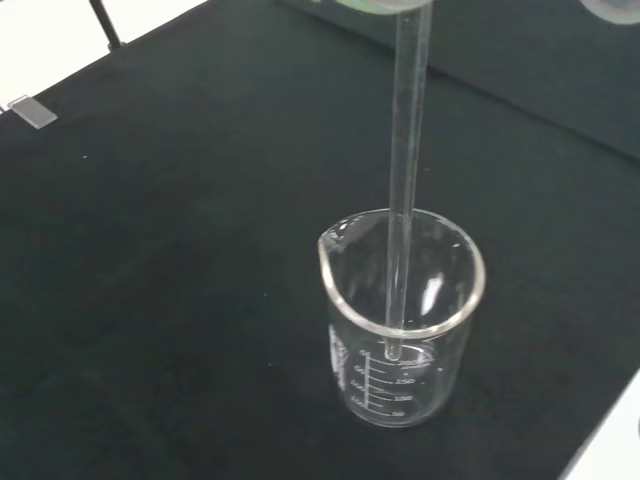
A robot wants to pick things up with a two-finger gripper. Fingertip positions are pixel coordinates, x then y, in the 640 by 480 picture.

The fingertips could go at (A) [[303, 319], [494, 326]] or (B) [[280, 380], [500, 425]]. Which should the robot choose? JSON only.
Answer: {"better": "A", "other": "slips"}

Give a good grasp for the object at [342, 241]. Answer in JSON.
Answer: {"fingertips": [[297, 293], [497, 312]]}

